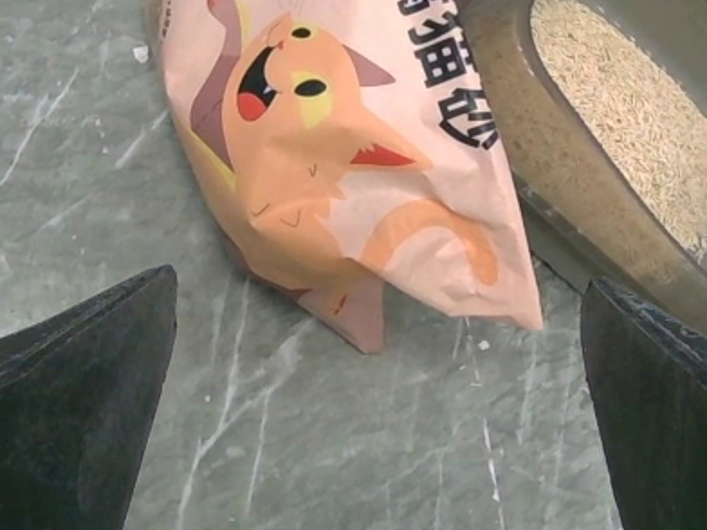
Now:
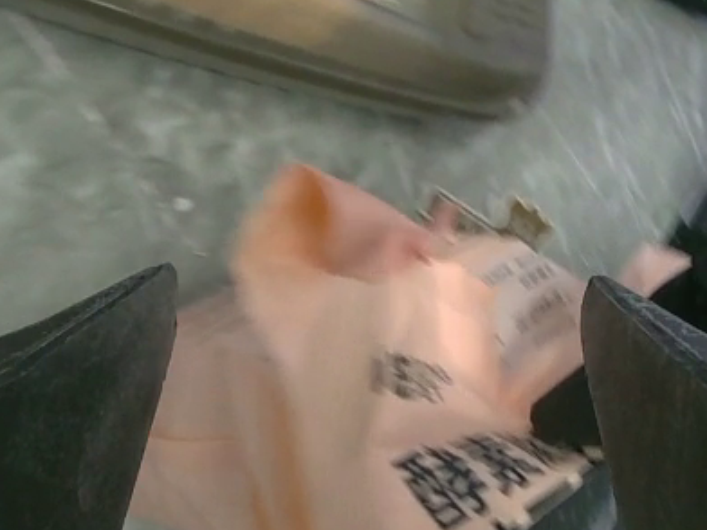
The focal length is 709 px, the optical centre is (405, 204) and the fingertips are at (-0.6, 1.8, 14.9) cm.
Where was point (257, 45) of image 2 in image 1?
[593, 254]
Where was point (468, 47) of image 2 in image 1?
out of view
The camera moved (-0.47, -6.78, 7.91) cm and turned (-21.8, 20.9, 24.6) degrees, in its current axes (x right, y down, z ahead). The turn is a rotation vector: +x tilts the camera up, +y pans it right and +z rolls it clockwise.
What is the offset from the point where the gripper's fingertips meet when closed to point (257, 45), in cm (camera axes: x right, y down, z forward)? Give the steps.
In image 1: (593, 254)
Lens distortion: small
With the camera's turn undone = (593, 254) rotated by (21.8, -20.9, -24.6) degrees = (282, -46)
Parallax in y = -46 - 45 = -91 px
Pixels from centre = -46 - 204 = -250 px
Depth = (focal length · move down - pixels from centre · move ahead) / parallax = (709 · (-6.78) - (-250) · 7.91) / (-91) = (-4807.02 - (-1977.5)) / (-91) = -2829.52 / (-91) = 31.1 cm
Right of the camera = (x - centre x) · depth / focal length = (257 - 405) · 31.1 / 709 = -6.5 cm
Down from the camera = (y - centre y) · depth / focal length = (45 - 204) · 31.1 / 709 = -7.0 cm
Offset = (right, down, depth) - fingertips = (-6.5, -7.0, 31.1) - (-0.6, 1.8, 14.9) = (-5.9, -8.8, 16.2) cm
Between the fingers? no
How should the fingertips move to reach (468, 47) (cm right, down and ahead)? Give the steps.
In image 1: out of view, so can't triangulate
Estimated depth ≈ 35.5 cm
Right of the camera = (x - centre x) · depth / focal length = (468 - 405) · 35.5 / 709 = 3.2 cm
Down from the camera = (y - centre y) · depth / focal length = (47 - 204) · 35.5 / 709 = -7.9 cm
Offset = (right, down, depth) - fingertips = (3.2, -7.9, 35.5) - (-0.6, 1.8, 14.9) = (3.8, -9.7, 20.6) cm
Between the fingers? no
